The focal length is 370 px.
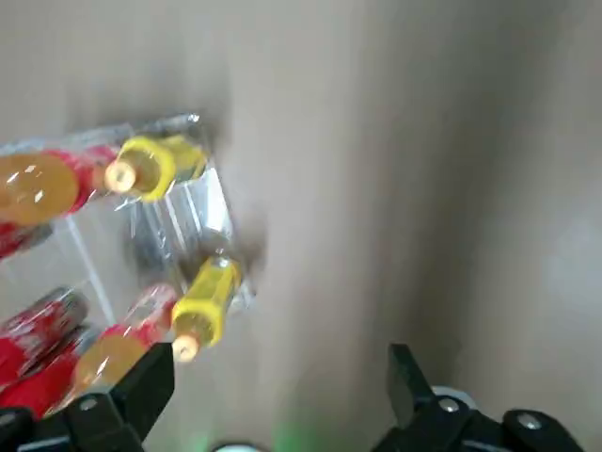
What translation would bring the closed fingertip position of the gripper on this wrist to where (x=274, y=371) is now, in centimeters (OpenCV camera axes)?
(-4.3, 20.2, 50.1)

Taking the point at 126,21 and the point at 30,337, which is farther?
the point at 126,21

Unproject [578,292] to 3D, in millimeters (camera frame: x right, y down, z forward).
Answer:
(471, 104, 617)

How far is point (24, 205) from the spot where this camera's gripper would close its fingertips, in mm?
282

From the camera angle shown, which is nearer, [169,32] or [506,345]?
[169,32]

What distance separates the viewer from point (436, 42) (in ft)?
1.679

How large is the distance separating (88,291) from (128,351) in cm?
28.2

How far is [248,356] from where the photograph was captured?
649mm

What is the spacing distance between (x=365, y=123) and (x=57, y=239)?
0.522 m

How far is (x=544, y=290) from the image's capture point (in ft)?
2.019

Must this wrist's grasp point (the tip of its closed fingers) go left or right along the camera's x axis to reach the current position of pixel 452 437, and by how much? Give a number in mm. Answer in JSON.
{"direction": "right", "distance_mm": 43}

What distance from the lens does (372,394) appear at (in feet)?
2.202

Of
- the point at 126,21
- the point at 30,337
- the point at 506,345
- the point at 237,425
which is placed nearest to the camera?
the point at 30,337

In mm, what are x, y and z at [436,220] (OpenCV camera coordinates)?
(214, -17, 582)

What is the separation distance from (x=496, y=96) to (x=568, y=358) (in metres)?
0.484

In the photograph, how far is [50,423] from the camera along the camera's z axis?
0.319 ft

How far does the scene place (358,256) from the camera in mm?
598

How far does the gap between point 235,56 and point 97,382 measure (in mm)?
441

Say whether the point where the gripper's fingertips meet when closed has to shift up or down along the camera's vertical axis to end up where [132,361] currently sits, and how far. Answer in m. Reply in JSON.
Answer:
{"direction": "down", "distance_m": 0.085}

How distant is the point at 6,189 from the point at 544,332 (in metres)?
0.779

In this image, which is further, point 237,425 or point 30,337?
point 237,425

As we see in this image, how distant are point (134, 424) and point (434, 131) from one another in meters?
0.541

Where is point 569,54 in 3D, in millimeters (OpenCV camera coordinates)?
(380, -252, 516)

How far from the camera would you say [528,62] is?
1.702 feet

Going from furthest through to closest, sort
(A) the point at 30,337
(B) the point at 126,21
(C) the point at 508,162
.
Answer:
(C) the point at 508,162 > (B) the point at 126,21 > (A) the point at 30,337

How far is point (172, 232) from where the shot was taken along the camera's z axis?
585mm

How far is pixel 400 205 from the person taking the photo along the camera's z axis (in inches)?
22.64
